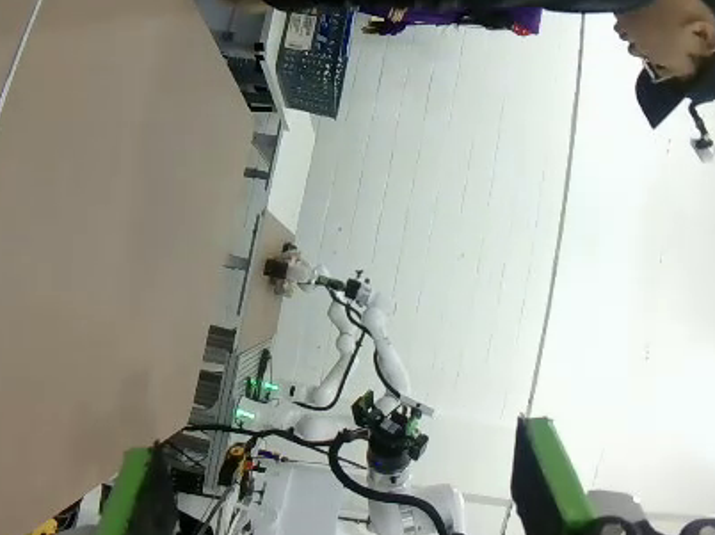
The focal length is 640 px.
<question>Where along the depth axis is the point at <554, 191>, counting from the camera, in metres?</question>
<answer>roughly 4.848 m</answer>
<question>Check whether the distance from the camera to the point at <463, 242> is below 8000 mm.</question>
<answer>yes</answer>
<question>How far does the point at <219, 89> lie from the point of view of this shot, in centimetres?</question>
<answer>roughly 89.4 cm</answer>
